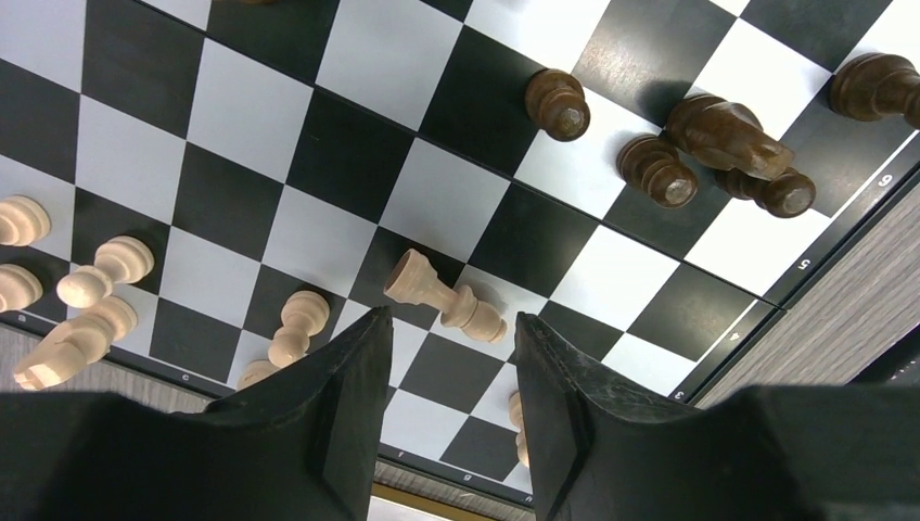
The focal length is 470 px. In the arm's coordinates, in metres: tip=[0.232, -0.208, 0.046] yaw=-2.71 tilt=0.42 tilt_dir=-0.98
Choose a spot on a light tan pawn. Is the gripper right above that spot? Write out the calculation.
Light tan pawn: pixel (417, 288)
Spot straight below the gripper: (450, 314)
Offset right in the picture ≈ -0.011 m
Offset up in the picture ≈ 0.010 m
Picture right, in the arm's axes = (cos(yaw), sin(yaw)) = (cos(-2.71), sin(-2.71)) = (-0.908, -0.418)
Picture up, in the arm's axes = (-sin(yaw), cos(yaw)) = (0.418, -0.908)
Move = offset right · picture right + offset up · picture up = -0.011 · (-0.908, -0.418) + 0.010 · (0.418, -0.908) = (0.014, -0.004) m
Target = tip + move = (0.232, -0.208) + (0.014, -0.004) = (0.246, -0.212) m
Length of the move = √(0.014² + (-0.004)²) = 0.015 m
Lined up (within 0.02 m)? 0.015 < 0.02, so yes
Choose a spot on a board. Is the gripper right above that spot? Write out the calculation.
Board: pixel (298, 138)
Spot straight below the gripper: (450, 314)
Offset right in the picture ≈ -0.047 m
Offset up in the picture ≈ 0.054 m
Picture right, in the arm's axes = (cos(yaw), sin(yaw)) = (cos(-2.71), sin(-2.71)) = (-0.908, -0.418)
Picture up, in the arm's axes = (-sin(yaw), cos(yaw)) = (0.418, -0.908)
Move = offset right · picture right + offset up · picture up = -0.047 · (-0.908, -0.418) + 0.054 · (0.418, -0.908) = (0.065, -0.029) m
Target = tip + move = (0.232, -0.208) + (0.065, -0.029) = (0.297, -0.237) m
Length of the move = √(0.065² + (-0.029)²) = 0.071 m
Lined up (within 0.02 m)? 0.071 ≥ 0.02, so no
